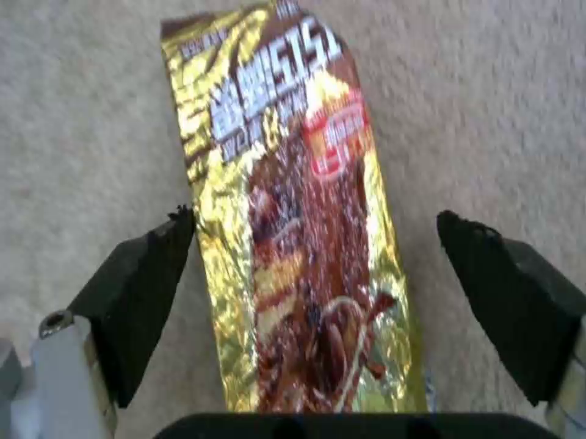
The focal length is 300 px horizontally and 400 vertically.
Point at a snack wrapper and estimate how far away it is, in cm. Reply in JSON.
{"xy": [302, 218], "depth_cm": 11.7}
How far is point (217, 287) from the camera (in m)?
0.115
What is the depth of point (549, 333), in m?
0.074
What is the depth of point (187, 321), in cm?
13.7
